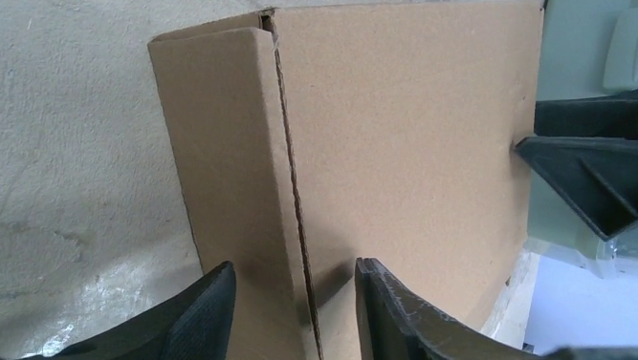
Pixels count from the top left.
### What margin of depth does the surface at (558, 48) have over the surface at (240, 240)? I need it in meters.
0.328 meters

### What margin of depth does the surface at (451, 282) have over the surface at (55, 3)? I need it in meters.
0.107 meters

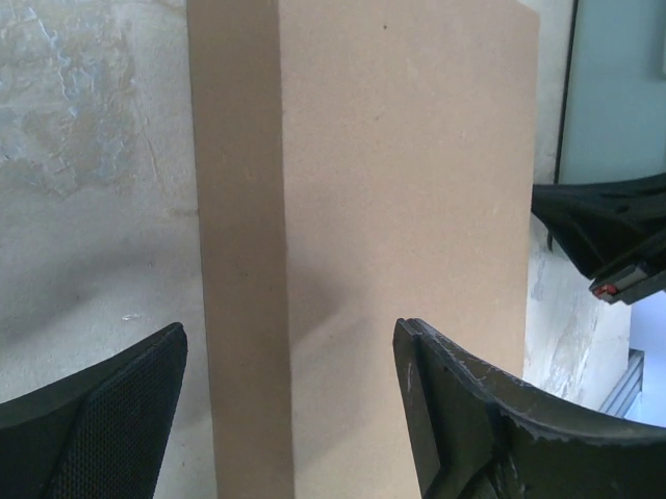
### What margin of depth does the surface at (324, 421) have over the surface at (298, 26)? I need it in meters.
0.025 meters

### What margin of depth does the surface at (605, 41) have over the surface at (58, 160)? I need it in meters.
0.259 meters

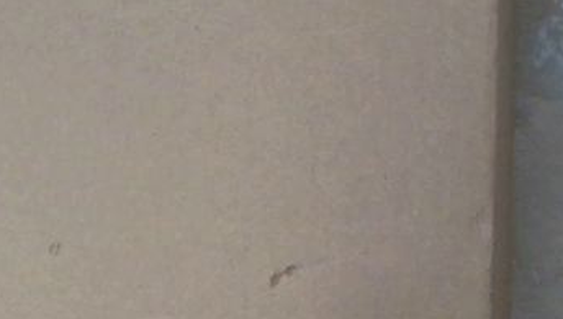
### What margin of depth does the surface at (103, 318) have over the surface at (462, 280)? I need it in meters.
0.031 meters

